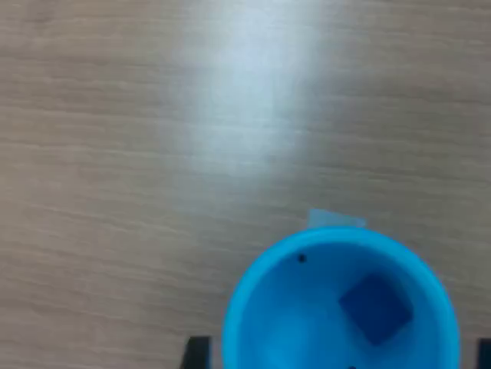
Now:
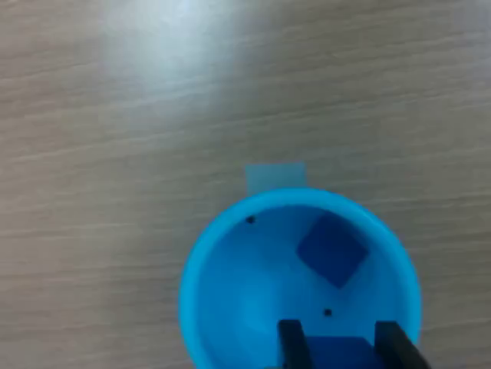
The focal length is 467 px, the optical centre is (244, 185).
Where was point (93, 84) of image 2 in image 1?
[194, 103]
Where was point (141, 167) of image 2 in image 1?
[214, 184]
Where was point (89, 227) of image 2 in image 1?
[151, 227]
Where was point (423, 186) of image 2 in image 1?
[474, 271]
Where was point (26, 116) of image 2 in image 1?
[128, 115]
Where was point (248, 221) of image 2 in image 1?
[299, 258]
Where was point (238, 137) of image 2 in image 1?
[309, 181]
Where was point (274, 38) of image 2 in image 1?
[363, 102]
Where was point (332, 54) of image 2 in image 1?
[413, 129]
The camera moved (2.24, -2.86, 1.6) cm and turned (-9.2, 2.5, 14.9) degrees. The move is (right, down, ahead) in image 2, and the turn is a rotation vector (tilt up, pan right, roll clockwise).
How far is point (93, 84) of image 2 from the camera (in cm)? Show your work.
Match in image 1: (194, 103)
Lens distortion: small
With the camera's turn undone = (194, 103) rotated by (9.2, -2.5, -14.9) degrees = (141, 42)
Parallax in x = 141 - 93 = 48 px
Pixels from centre = 141 - 244 = -103 px
Depth = (focal length · move right - pixels from centre · move ahead) / parallax = (467 · 2.24 - (-103) · 1.6) / 48 = (1046.08 - (-164.8)) / 48 = 1210.88 / 48 = 25.2 cm
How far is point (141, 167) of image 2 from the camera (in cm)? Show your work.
Match in image 1: (214, 184)
Lens distortion: small
With the camera's turn undone = (214, 184) rotated by (9.2, -2.5, -14.9) degrees = (184, 120)
Parallax in y = 120 - 167 = -47 px
Pixels from centre = 120 - 185 = -65 px
Depth = (focal length · move down - pixels from centre · move ahead) / parallax = (467 · (-2.86) - (-65) · 1.6) / (-47) = (-1335.62 - (-104)) / (-47) = -1231.62 / (-47) = 26.2 cm
